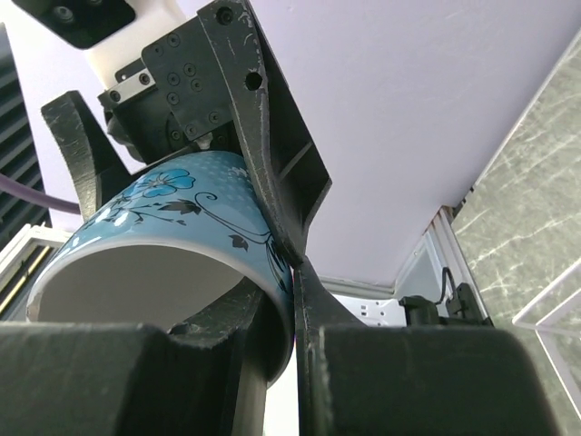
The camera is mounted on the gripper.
closest between point (428,230) and point (285,340): point (285,340)
Euclidean point (329,27)–point (428,230): 490 mm
camera depth of point (72,270): 112 mm
